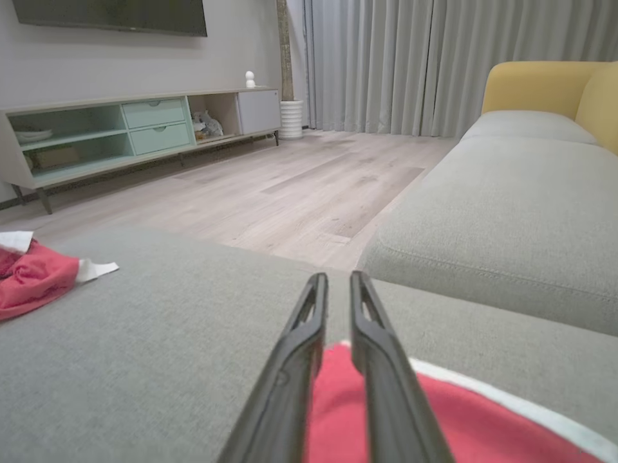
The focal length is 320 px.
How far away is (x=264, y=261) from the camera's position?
1.310 feet

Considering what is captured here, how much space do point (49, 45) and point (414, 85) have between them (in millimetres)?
2886

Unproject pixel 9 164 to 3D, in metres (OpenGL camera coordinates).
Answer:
(-1.442, 0.324, -1.616)

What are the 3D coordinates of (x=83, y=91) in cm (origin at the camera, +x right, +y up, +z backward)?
(-134.4, 83.4, -202.5)

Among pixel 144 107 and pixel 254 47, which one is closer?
pixel 144 107

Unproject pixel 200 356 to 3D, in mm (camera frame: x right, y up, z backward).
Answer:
(-82, -96, -241)

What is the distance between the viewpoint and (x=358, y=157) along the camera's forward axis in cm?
251.4

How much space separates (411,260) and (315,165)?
1976mm

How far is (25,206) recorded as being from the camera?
6.063ft

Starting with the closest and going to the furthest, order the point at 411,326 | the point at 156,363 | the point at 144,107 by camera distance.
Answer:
the point at 156,363
the point at 411,326
the point at 144,107

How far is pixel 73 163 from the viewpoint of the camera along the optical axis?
1910mm

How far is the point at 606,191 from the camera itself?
22.89 inches

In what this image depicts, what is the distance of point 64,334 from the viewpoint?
0.917 ft

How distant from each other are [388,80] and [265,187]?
2.23 m

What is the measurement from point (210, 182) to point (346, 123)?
7.219 ft

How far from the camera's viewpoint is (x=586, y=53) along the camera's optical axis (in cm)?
246.2

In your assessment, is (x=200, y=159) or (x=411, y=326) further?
(x=200, y=159)

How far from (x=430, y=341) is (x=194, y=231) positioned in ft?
4.29

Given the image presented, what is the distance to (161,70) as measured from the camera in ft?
7.88

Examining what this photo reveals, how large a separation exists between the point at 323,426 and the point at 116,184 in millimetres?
2405

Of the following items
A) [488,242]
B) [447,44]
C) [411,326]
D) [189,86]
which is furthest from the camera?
[447,44]

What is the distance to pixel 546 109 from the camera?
2059 mm

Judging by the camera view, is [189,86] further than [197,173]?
Yes
